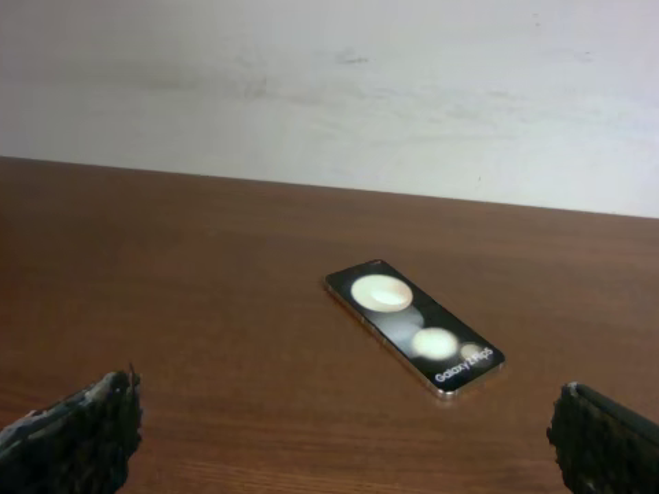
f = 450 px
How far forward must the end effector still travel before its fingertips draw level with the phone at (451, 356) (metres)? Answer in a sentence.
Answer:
The phone at (451, 356) lies ahead of the gripper tips, along the gripper axis, by 0.203m.
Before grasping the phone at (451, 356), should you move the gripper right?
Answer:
yes
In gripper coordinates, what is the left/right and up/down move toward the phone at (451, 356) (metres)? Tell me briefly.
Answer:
Move 0.075m right and 0.156m down.
